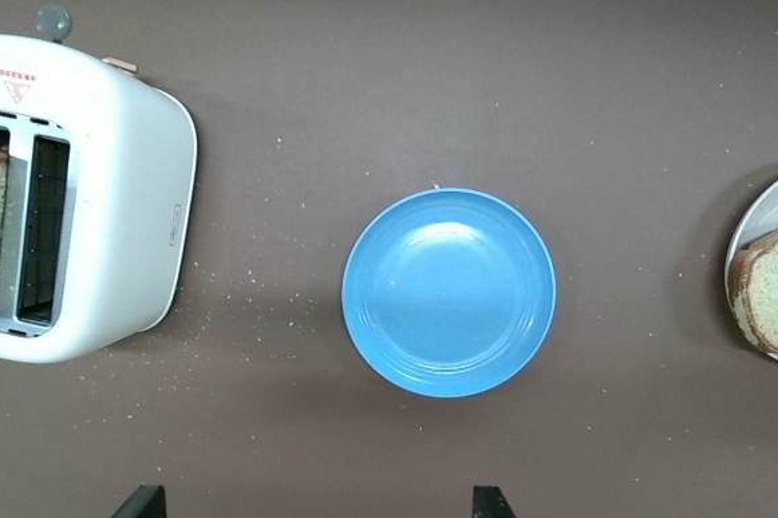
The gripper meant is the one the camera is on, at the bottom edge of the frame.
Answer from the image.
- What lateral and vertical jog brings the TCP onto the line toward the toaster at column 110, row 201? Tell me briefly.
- Shift 16 cm to the left and 11 cm up.
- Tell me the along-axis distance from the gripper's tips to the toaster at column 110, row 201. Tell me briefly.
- Approximately 20 cm.
